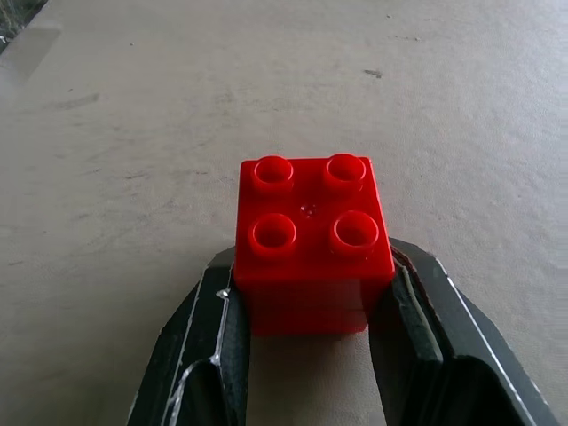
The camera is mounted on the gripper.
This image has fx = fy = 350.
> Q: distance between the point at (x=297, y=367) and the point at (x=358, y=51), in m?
0.145 metres
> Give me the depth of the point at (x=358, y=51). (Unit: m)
0.167 metres
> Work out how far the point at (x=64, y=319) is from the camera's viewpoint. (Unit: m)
0.095 metres
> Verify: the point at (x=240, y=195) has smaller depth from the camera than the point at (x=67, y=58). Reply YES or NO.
YES
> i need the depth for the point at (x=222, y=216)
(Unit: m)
0.115 metres
